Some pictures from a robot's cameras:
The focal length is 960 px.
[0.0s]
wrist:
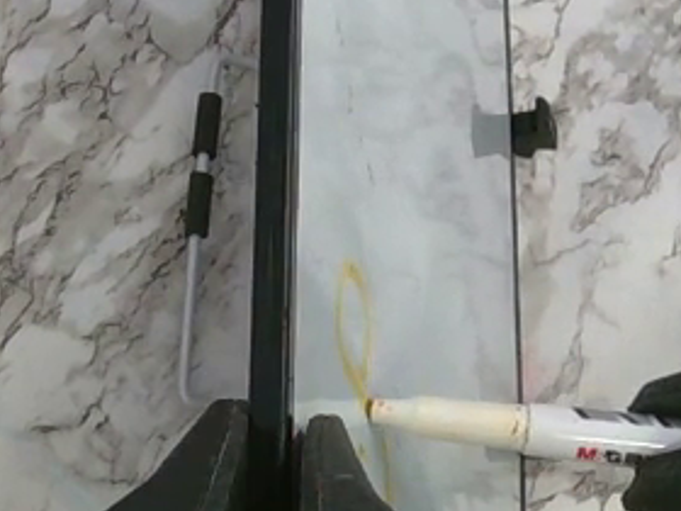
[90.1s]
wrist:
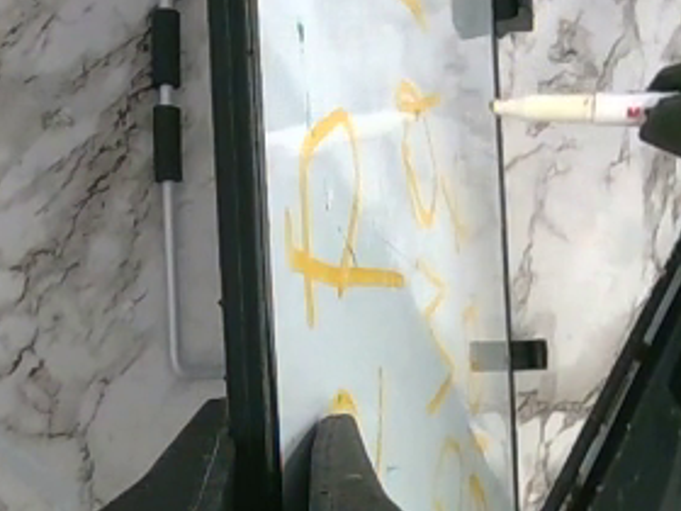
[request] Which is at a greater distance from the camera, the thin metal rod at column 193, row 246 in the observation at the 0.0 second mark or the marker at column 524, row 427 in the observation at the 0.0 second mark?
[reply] The thin metal rod
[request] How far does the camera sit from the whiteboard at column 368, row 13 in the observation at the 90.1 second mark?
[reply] 18.9 cm
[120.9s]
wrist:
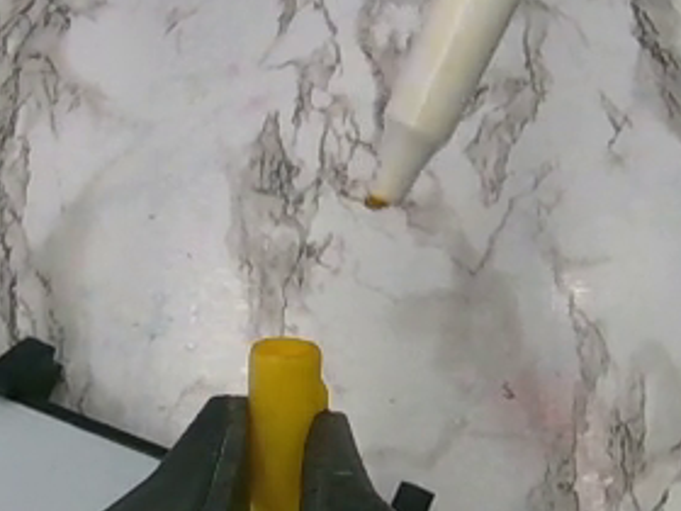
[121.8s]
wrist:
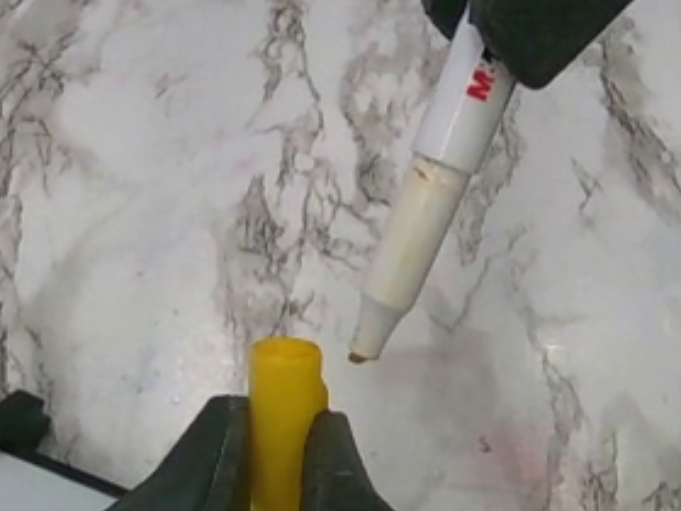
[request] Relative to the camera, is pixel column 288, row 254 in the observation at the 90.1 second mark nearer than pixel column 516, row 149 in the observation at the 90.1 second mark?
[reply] Yes
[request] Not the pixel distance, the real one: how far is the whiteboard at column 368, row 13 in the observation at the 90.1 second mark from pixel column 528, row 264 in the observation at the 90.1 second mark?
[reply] 27.7 cm
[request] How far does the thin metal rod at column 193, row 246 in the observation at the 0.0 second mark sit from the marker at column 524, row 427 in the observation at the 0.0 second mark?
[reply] 23.7 cm
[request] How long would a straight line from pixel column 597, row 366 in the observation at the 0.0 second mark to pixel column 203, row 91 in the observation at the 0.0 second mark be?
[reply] 23.2 cm
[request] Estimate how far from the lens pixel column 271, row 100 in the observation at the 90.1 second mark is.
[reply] 13.1 cm
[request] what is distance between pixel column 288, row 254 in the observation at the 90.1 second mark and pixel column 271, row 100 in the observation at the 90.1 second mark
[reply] 2.1 cm
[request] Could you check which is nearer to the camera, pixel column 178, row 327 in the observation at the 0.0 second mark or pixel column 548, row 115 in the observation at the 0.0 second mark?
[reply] Pixel column 178, row 327 in the observation at the 0.0 second mark
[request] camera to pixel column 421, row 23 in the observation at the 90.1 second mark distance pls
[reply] 24.3 cm
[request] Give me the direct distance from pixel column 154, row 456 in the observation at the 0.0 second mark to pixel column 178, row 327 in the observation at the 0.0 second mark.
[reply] 5.3 cm
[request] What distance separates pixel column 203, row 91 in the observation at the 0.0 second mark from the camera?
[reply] 41.5 cm
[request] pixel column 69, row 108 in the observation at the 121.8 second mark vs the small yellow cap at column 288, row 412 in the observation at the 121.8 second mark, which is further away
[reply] Pixel column 69, row 108 in the observation at the 121.8 second mark
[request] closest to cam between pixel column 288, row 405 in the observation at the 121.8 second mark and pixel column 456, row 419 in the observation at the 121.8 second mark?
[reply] Pixel column 288, row 405 in the observation at the 121.8 second mark
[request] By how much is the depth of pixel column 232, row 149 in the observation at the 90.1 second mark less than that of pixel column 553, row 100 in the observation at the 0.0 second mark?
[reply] 37.8 cm
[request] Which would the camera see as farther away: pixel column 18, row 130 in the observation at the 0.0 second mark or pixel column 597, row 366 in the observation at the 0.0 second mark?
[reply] Pixel column 597, row 366 in the observation at the 0.0 second mark
